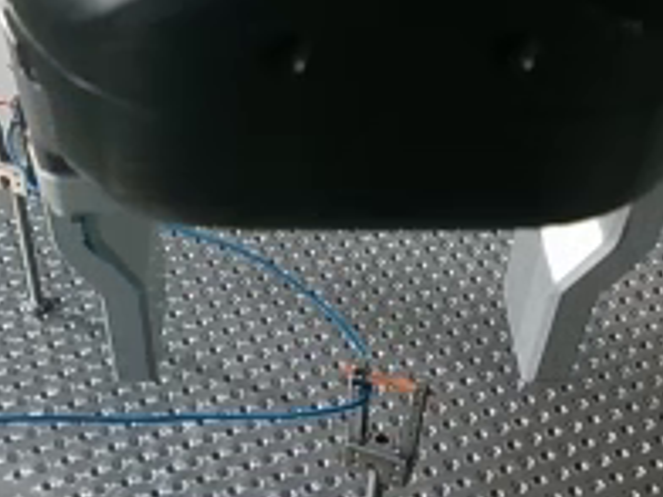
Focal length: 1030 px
Quick one: the surface at <140, 444> nearer the lens than the surface at <350, 248>? Yes.
Can you estimate how far the surface at <319, 420> is from the surface at <5, 468>? 19.2 cm.
What is the distance between the camera and the surface at <458, 353>? 68.7 cm.
I want to know how far the surface at <438, 349> is from the surface at <458, 353>. 1.3 cm.
From the surface at <637, 326>, how far is the surface at <350, 248>? 20.7 cm.
Which is the far one, the surface at <637, 326> or the surface at <5, 468>? The surface at <637, 326>.
